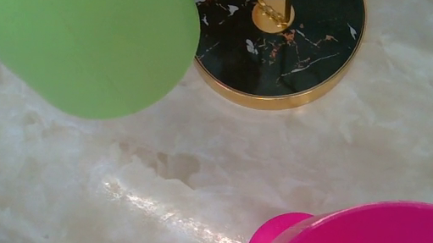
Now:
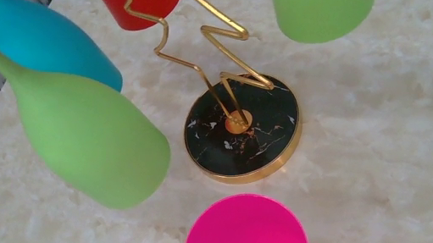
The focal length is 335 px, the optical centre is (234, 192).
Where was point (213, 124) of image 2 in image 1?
[232, 9]
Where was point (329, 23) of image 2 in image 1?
out of view
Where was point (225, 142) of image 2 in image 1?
[248, 42]
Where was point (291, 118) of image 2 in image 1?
[353, 30]
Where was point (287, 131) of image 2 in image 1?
[343, 48]
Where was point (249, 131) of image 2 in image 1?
[287, 34]
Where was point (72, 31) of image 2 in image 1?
out of view
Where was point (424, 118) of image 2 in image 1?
out of view
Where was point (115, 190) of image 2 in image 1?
[86, 78]
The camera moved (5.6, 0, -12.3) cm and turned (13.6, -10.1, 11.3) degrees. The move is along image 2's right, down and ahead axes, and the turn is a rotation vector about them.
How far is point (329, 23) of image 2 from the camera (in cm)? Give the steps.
Same point in image 1: out of view, so can't triangulate
Estimated depth ≈ 26.3 cm
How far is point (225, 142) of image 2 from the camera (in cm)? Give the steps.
Same point in image 1: (248, 42)
Lens distortion: small
Corrected for the turn = (248, 42) rotated by (-13.6, 10.1, -11.3) degrees = (284, 122)
Parallax in x = 284 − 225 = 59 px
Pixels from centre = 284 − 234 = 50 px
Depth = (focal length × move right − pixels from centre × move ahead) / parallax = (335 × 5.6 − 50 × (-12.3)) / 59 = (1876 − (-615)) / 59 = 2491 / 59 = 42.2 cm
